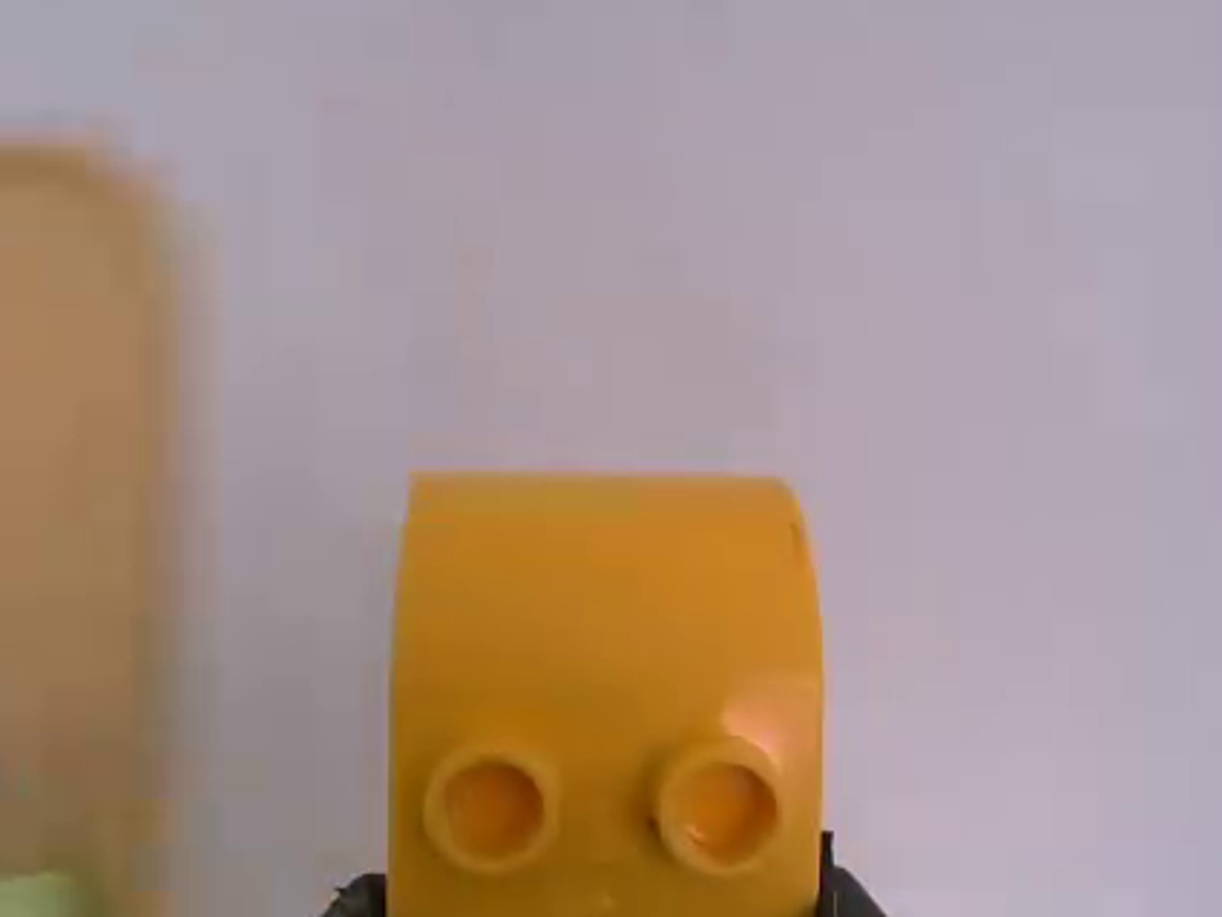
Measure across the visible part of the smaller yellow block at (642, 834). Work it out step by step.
Actual span: about 3.1 cm
Opposite edges: (388, 832), (819, 837)
Apparent span = sqrt((819 - 388)^2 + (837 - 832)^2) = 431 px
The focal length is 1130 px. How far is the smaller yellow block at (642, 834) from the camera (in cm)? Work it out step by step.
Distance from the camera = focal length * actual span / apparent span = 1130 * 3.1 / 431 = 8.1 cm
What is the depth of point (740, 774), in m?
0.080
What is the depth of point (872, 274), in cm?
27.1
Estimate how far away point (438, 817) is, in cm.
7.8
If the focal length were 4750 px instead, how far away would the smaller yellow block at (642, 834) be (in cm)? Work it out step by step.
Distance from the camera = focal length * actual span / apparent span = 4750 * 3.1 / 431 = 34.2 cm
